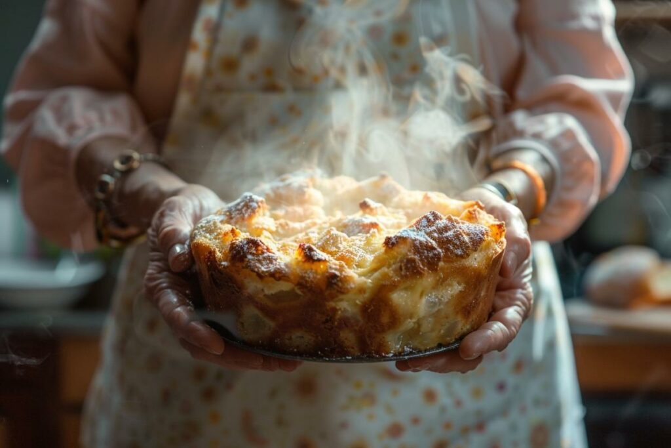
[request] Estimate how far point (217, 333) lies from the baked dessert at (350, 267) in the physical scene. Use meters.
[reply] Around 0.095 metres.
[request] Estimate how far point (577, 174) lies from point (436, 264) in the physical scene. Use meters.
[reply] Around 0.257 metres.
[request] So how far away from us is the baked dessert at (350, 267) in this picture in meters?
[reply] Approximately 0.680 metres.
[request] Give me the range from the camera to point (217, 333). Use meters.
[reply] It's roughly 0.671 metres from the lens.
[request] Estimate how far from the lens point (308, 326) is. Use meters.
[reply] Around 0.674 metres.
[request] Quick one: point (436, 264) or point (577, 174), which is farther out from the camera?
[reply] Looks like point (577, 174).
